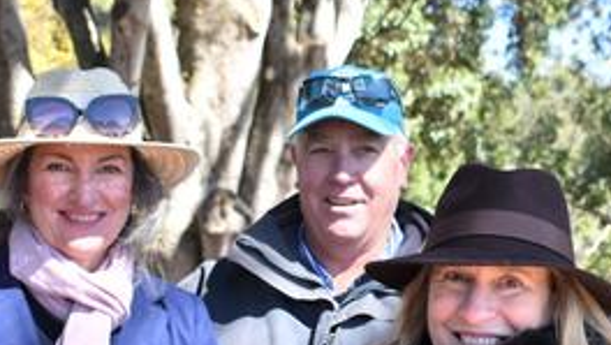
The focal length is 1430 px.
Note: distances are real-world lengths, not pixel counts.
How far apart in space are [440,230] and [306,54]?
5865 mm

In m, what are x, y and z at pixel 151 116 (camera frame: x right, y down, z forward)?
(-0.71, -0.25, 6.77)

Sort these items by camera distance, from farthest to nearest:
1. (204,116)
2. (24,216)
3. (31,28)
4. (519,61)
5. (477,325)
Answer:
(31,28)
(519,61)
(204,116)
(24,216)
(477,325)

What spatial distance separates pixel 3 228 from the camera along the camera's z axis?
123 inches

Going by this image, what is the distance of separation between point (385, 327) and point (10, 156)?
884 millimetres

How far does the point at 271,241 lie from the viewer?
3350 mm

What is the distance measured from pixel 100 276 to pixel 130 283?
0.08 meters

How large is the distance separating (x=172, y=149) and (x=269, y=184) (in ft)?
14.6

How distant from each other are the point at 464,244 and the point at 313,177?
0.88m

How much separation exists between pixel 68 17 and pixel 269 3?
112 centimetres

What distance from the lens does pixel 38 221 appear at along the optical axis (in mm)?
3013

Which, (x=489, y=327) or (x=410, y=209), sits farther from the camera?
(x=410, y=209)

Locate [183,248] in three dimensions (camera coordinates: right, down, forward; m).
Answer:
(-0.57, 0.36, 6.79)

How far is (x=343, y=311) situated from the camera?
3189 millimetres

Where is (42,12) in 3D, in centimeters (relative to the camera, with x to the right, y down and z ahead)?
(-640, -389, 3611)

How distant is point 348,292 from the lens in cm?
327

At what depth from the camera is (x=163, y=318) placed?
302cm

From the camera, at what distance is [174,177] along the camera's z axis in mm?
3315

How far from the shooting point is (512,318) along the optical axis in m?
2.48

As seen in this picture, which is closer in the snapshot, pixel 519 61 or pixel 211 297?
pixel 211 297

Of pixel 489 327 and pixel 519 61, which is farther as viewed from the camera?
pixel 519 61

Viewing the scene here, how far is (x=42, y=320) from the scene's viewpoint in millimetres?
2980

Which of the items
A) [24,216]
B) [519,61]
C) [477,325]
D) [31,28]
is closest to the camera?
[477,325]
